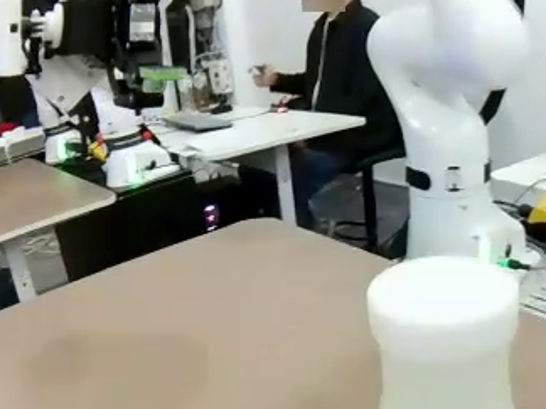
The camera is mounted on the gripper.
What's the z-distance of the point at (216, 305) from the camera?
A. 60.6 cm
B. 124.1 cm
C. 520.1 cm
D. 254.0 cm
A
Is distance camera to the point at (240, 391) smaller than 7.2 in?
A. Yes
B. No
B
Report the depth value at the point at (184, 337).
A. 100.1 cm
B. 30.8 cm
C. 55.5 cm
C
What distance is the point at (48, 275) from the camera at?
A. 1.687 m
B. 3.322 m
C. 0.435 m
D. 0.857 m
B
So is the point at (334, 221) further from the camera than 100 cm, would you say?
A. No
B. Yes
B
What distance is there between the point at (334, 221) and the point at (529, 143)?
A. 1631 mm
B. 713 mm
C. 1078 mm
C
